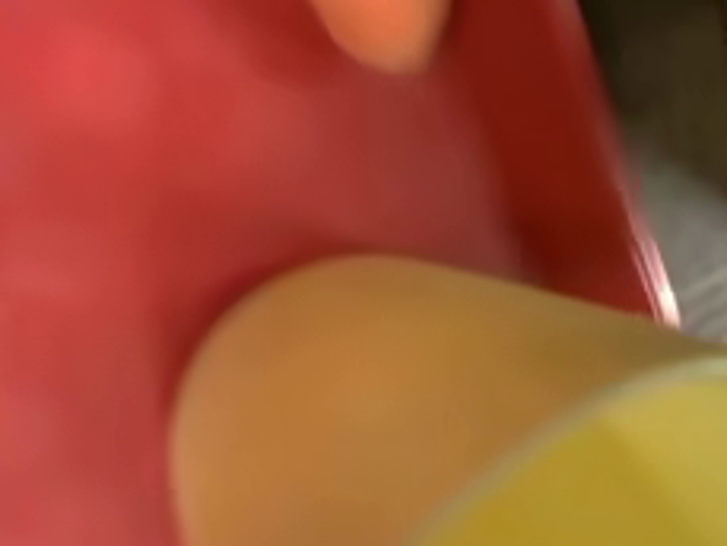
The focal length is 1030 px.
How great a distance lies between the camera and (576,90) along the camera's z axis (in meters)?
0.150

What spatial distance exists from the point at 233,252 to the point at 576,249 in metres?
0.055

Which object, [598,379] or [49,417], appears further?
[49,417]

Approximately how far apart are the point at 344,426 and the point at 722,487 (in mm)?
50

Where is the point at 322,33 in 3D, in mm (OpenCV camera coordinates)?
(-6, -33, 149)

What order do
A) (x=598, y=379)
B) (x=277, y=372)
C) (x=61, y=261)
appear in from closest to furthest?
(x=598, y=379) < (x=277, y=372) < (x=61, y=261)

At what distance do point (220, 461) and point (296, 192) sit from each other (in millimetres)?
48

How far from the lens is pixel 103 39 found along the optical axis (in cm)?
13.9

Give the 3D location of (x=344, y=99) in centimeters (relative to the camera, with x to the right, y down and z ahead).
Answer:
(-0.2, -2.5, 15.3)

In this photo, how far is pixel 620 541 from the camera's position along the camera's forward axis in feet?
0.429

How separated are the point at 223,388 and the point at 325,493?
1.88 inches

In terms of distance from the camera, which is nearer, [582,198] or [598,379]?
[598,379]

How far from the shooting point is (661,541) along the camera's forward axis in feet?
0.414

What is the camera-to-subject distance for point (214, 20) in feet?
0.471

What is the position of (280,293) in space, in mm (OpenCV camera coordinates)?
(-12, 3, 149)

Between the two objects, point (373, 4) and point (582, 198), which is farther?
point (582, 198)

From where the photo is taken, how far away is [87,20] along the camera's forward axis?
0.452 ft

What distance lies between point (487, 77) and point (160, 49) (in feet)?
0.155

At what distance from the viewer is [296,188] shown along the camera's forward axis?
0.154m

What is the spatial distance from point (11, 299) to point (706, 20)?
12.1cm

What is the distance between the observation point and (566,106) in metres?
0.152

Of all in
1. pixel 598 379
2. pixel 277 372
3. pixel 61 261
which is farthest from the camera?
pixel 61 261

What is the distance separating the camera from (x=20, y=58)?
136 mm
